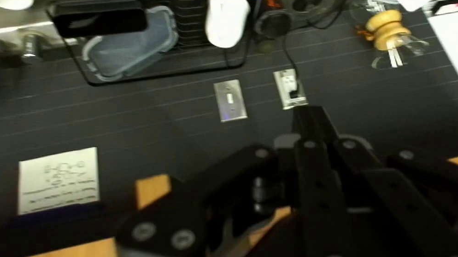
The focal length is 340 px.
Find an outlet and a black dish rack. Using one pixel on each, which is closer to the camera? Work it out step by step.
Outlet: pixel (290, 88), depth ≈ 92.1 cm
Black dish rack: pixel (195, 19), depth ≈ 81.2 cm
Comparison: 81.2 < 92.1
Answer: black dish rack
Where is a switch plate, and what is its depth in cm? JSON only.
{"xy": [230, 100], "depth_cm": 89.5}
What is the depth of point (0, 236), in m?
0.711
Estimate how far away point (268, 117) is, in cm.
87.9
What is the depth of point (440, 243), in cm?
7.2
